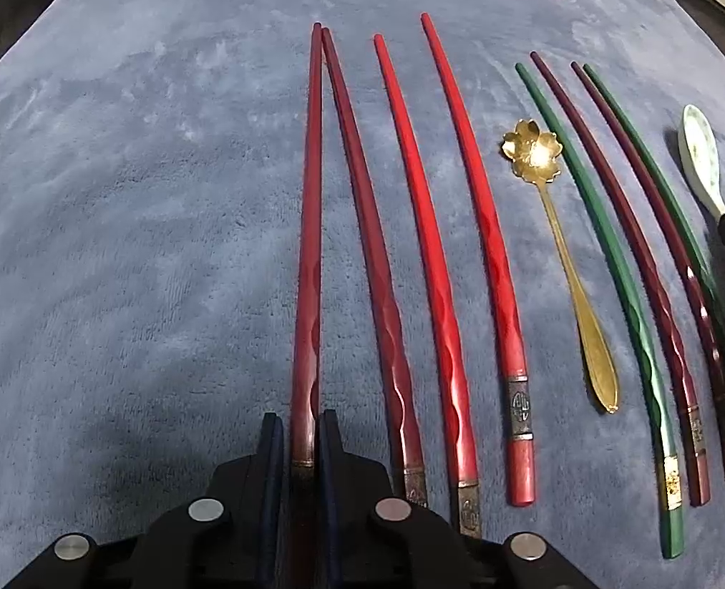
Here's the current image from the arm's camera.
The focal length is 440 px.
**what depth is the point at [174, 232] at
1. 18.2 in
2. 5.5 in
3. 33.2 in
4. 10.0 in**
2. 5.5 in

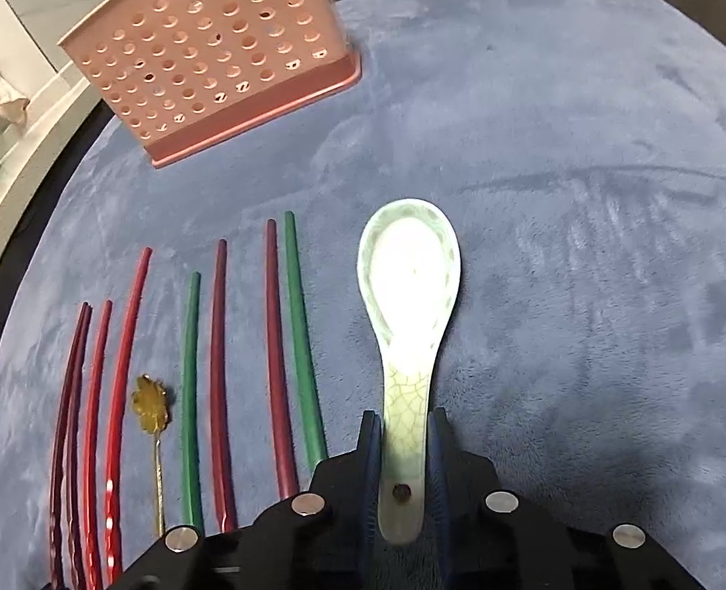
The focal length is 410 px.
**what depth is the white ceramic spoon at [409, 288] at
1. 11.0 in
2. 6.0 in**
2. 6.0 in

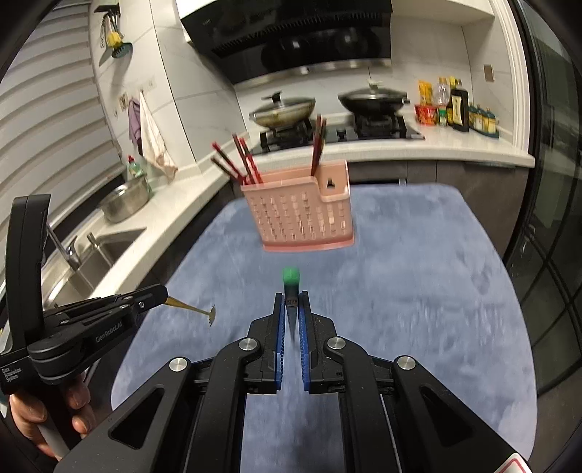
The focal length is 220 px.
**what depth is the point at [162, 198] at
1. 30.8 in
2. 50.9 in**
1. 30.8 in

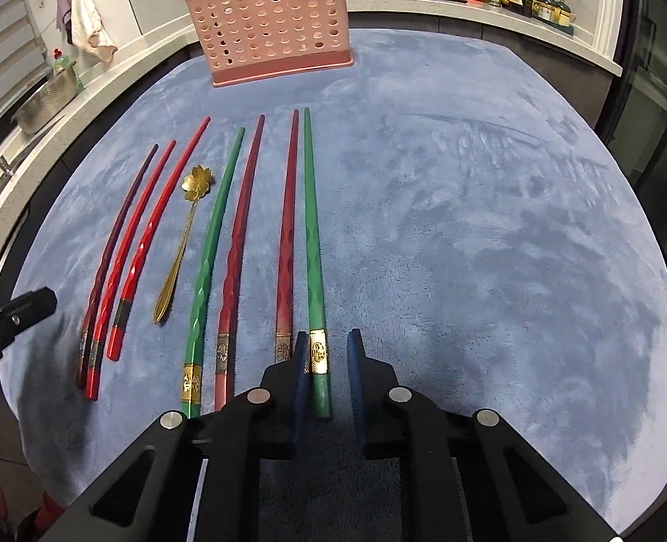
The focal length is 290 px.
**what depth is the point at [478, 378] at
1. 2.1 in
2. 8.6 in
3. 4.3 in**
3. 4.3 in

